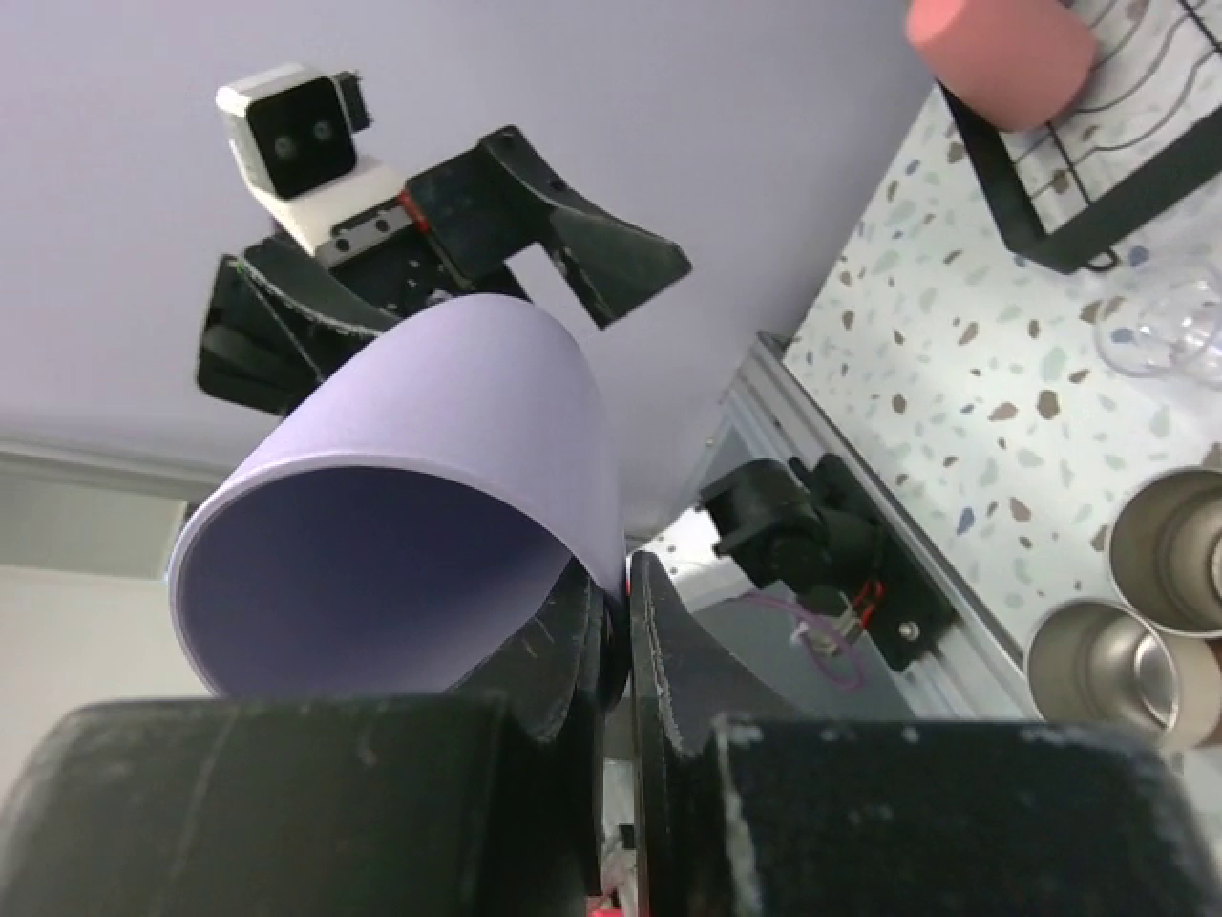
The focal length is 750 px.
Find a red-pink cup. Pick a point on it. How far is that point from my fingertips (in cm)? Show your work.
Where the fingertips would meet: pixel (618, 560), depth ~ 14.9 cm
Red-pink cup: pixel (1016, 58), depth ~ 47.0 cm
Ahead = object depth - fingertip depth = 47.0 - 14.9 = 32.1 cm
Right of the fingertips ~ 24.9 cm
Down from the fingertips ~ -27.9 cm
Distance = sqrt(ahead**2 + right**2 + down**2) = sqrt(32.1**2 + 24.9**2 + (-27.9)**2) = 49.3 cm
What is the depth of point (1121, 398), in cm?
45.7
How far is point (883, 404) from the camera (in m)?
0.642
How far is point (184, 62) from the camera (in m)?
0.546
